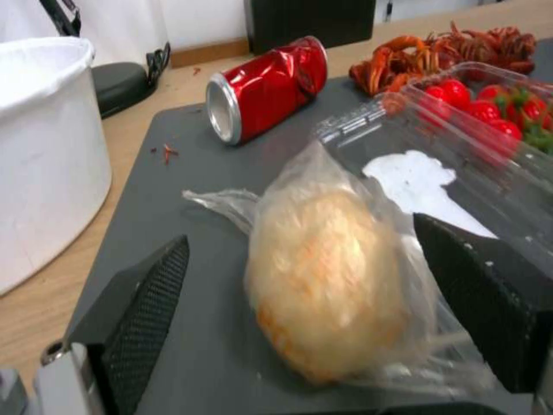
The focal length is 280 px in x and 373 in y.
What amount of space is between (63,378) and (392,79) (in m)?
0.345

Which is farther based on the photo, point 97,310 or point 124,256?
point 124,256

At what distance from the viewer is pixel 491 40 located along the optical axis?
33.0 centimetres

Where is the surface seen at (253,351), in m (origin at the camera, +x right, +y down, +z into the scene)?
(-0.011, 0.057, 0.152)

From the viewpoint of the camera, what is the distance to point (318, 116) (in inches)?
12.73

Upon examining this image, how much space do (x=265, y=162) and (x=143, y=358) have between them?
0.201m

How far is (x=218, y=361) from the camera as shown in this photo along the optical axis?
0.151 m

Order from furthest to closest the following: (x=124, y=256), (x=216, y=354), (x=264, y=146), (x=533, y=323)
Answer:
(x=264, y=146), (x=124, y=256), (x=216, y=354), (x=533, y=323)

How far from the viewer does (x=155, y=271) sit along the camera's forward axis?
0.297 ft

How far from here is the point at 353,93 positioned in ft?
1.164

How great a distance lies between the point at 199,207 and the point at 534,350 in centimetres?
21.3

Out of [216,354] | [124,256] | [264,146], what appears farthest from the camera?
[264,146]

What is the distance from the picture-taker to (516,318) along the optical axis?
73mm

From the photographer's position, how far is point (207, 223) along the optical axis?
8.82 inches

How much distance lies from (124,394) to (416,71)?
35.3 cm

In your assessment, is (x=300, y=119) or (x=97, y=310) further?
(x=300, y=119)

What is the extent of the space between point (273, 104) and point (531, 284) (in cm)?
25.6

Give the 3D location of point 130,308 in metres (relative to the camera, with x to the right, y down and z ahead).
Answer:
(-0.039, 0.020, 0.077)

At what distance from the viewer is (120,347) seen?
0.073 m

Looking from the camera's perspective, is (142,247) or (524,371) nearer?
(524,371)

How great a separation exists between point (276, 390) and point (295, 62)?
249 mm

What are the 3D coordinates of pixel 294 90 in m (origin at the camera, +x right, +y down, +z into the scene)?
(0.023, -0.099, 0.311)

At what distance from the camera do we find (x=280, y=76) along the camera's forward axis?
29.5cm
